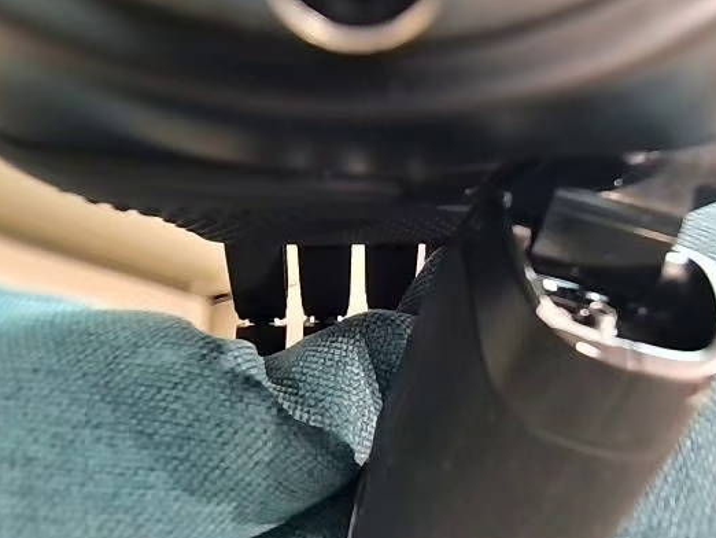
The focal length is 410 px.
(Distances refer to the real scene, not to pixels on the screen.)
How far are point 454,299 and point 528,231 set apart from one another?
0.01m

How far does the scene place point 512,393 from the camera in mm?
58

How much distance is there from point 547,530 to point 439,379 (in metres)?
0.03

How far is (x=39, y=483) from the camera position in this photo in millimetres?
85

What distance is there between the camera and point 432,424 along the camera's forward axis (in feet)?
0.22

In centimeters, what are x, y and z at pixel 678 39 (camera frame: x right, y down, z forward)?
(3.3, -2.4, 4.3)

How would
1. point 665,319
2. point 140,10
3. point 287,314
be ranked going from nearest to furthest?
1. point 140,10
2. point 665,319
3. point 287,314

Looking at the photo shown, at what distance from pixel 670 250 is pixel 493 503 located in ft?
0.16

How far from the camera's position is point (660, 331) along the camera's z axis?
0.07 metres

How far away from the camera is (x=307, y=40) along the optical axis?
0.05 m

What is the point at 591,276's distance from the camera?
0.07m

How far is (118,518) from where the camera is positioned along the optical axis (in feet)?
0.27

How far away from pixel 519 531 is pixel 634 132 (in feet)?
0.20

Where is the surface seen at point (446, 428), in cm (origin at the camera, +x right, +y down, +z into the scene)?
(1.4, 2.6, 6.6)

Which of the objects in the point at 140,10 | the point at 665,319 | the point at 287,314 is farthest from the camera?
the point at 287,314

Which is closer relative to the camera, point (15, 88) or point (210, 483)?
point (15, 88)

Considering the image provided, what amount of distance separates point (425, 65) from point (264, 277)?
0.311 ft

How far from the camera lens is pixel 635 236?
0.203 feet

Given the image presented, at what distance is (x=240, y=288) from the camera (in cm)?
13.2

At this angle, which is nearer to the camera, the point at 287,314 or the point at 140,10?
the point at 140,10

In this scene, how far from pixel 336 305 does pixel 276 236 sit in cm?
6.4

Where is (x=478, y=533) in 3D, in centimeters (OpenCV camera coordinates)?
(2.0, 4.4, 6.7)

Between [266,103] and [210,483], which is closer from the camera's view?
[266,103]
